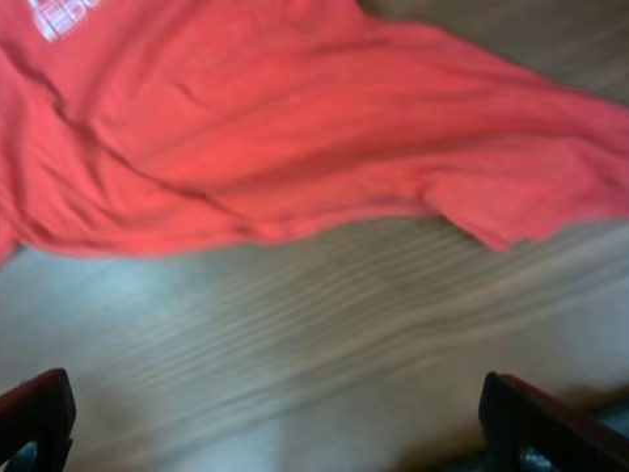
1. I'm teleoperating. How do I nudge the gripper in its own frame to get to the red fabric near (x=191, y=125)?
Left 88 millimeters / up 1 millimeter / forward 323 millimeters
